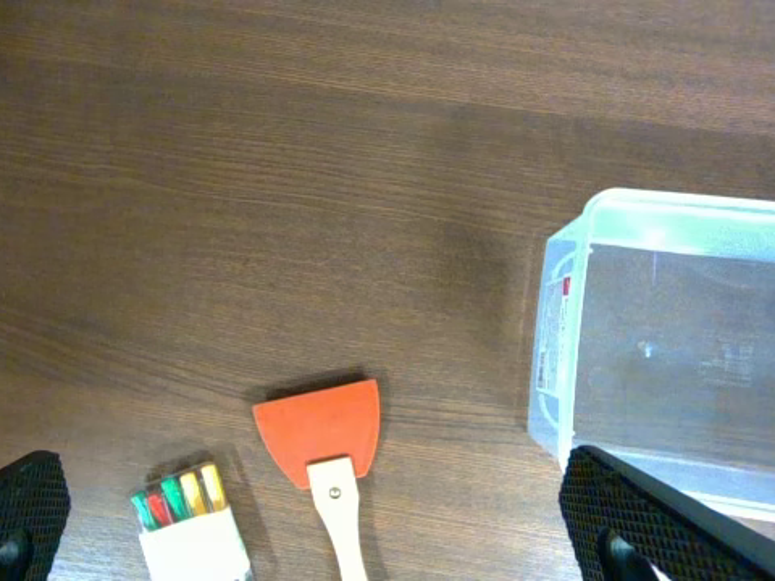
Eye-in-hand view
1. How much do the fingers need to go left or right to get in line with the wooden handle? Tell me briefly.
Approximately 1.1 centimeters to the right.
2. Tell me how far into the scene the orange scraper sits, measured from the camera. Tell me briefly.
Its depth is about 40.5 centimeters.
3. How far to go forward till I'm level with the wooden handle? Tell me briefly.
About 22.5 centimeters along the axis.
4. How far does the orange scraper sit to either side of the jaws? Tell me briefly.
It's 0.3 centimeters to the right.
